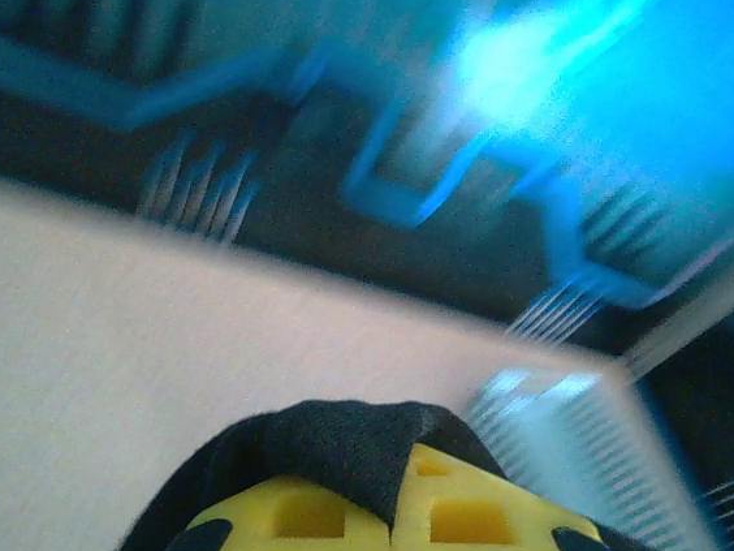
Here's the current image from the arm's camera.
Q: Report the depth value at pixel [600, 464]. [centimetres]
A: 68.6 centimetres.
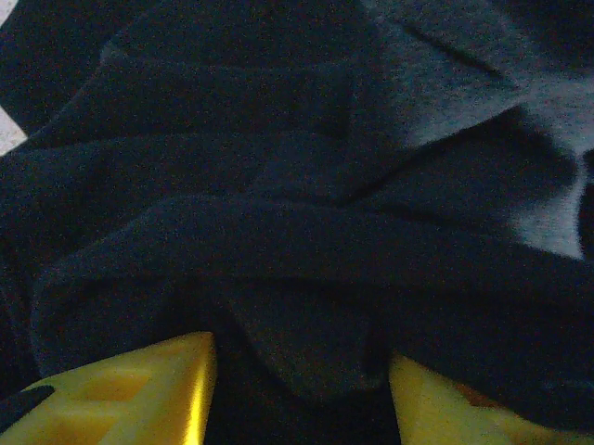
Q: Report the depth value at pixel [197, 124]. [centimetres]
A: 12.0 centimetres.
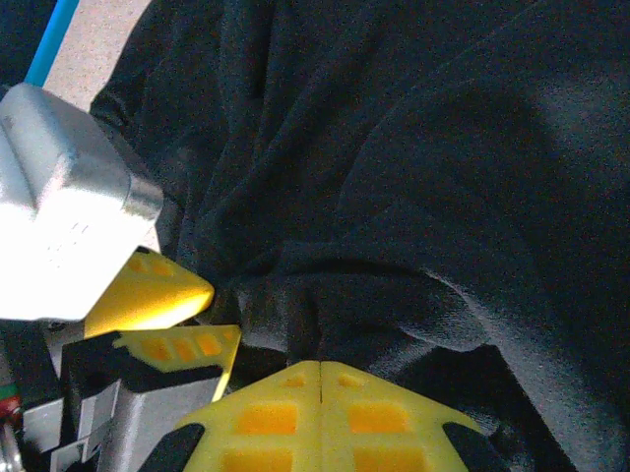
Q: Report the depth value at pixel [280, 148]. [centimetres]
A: 21.2 centimetres.
